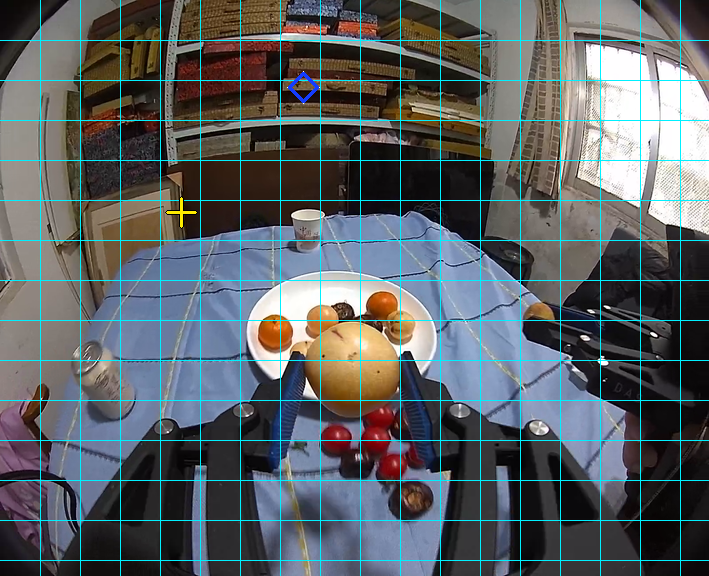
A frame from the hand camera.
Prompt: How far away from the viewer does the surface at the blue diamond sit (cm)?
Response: 104.5 cm.

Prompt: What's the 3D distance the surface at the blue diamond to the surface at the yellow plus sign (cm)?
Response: 85.8 cm.

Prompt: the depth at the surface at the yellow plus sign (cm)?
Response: 112.3 cm.

